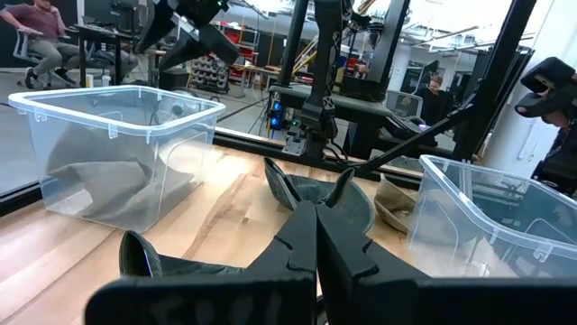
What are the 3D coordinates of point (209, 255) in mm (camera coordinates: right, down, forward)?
(-103, 113, 367)

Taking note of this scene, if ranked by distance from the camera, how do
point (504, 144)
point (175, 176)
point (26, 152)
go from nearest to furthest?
point (175, 176) → point (26, 152) → point (504, 144)

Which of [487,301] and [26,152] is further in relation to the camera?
[26,152]

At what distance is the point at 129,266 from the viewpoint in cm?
24.0

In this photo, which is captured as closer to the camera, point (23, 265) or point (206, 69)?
point (23, 265)

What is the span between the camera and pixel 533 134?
216.7 centimetres

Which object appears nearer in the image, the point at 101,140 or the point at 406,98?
the point at 101,140

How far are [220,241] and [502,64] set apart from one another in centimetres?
66.7

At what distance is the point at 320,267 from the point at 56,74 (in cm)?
405.2

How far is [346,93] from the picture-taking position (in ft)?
3.52

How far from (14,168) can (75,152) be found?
1970 mm

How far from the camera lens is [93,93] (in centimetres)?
44.4

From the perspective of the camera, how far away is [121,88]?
1.632 feet

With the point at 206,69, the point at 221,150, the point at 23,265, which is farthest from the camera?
the point at 206,69

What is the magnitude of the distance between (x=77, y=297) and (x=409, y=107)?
2081 millimetres

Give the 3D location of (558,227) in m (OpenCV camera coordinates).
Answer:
(0.386, 0.090, 0.417)

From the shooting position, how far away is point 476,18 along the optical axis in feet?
10.56

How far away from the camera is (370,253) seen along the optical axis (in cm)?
6.8

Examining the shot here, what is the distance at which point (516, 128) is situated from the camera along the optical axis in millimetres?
2338

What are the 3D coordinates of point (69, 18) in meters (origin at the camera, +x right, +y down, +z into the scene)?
(-2.309, -1.533, 3.013)

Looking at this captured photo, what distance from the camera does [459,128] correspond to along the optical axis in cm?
69.7

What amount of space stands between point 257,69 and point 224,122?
96.2 cm

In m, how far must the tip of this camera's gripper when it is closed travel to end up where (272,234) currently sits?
0.34

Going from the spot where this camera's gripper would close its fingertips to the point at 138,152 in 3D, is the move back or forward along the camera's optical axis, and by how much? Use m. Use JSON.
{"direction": "forward", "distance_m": 0.227}

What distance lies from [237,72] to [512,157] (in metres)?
3.03

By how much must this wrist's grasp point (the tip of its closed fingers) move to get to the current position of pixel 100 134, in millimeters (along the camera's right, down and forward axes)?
(-223, -53, 214)

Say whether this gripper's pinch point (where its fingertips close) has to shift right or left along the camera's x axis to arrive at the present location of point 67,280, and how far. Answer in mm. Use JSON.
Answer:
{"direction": "left", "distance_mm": 235}
